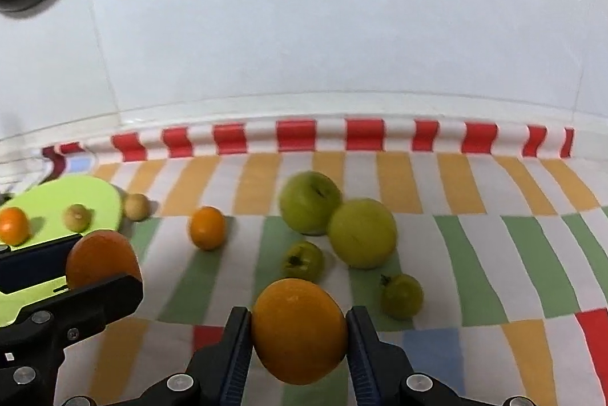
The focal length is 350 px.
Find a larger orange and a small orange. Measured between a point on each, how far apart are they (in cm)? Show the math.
Larger orange: at (298, 322), depth ≈ 10.7 cm
Small orange: at (206, 224), depth ≈ 27.2 cm
Difference across the image ≈ 7.9 cm
Depth difference = 27.2 - 10.7 = 16.5 cm
Distance = sqrt(difference across the image^2 + depth difference^2) = sqrt(7.9^2 + 16.5^2) = 18.3 cm
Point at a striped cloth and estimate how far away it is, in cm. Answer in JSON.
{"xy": [551, 302], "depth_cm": 21.2}
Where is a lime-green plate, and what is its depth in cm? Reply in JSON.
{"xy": [44, 203], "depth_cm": 33.9}
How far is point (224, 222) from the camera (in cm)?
28.0
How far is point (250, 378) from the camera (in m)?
0.196
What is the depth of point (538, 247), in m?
0.255
